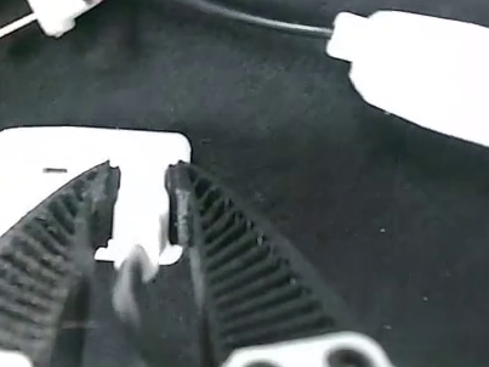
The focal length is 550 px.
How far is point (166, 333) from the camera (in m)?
0.156
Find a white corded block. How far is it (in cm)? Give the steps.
Pixel: (473, 83)
Opposite edges: (439, 132), (471, 24)
Size in the image = √((471 − 439)² + (132 − 24)²) = 113 px
True size ≈ 2.1 cm
Depth = focal length × true size ÷ size in the image = 550 × 2.1 ÷ 113 = 10.2 cm
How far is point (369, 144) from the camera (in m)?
0.135
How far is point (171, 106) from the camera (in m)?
0.141
